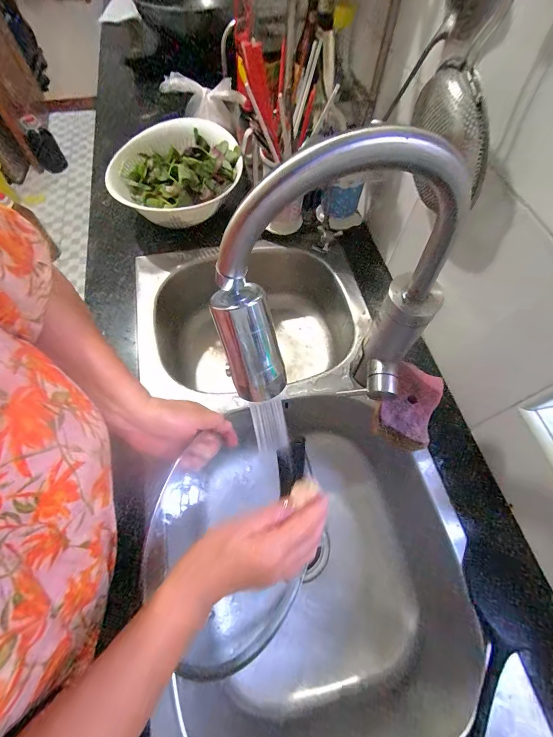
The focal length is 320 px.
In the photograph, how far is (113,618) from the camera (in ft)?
1.168

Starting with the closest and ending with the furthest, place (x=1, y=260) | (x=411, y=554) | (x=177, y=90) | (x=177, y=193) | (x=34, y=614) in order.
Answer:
(x=34, y=614)
(x=1, y=260)
(x=411, y=554)
(x=177, y=193)
(x=177, y=90)

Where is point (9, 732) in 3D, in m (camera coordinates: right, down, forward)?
(-0.176, 0.240, 0.214)

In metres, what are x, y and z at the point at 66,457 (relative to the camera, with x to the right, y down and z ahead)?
(-0.170, 0.072, 0.261)

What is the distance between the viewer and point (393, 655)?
461 millimetres

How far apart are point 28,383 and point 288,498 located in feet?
0.817

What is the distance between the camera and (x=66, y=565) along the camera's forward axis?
28.0 centimetres

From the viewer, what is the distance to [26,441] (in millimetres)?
234

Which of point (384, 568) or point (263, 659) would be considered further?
point (384, 568)

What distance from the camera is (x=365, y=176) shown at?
0.516 m

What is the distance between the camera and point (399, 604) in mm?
498

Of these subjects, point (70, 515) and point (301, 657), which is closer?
point (70, 515)

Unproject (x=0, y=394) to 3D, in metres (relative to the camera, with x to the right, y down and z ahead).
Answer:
(-0.190, 0.018, 0.223)

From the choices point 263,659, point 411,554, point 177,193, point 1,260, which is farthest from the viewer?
point 177,193

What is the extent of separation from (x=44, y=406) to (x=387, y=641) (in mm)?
552

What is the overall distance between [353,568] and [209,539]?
36.8 cm

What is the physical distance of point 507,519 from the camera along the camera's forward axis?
1.420 ft

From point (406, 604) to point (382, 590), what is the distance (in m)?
0.037

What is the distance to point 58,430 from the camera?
10.28 inches

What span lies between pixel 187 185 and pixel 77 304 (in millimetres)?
376

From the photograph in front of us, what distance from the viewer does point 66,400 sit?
0.931 ft

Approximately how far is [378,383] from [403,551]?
0.311m

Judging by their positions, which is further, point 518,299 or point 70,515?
point 518,299
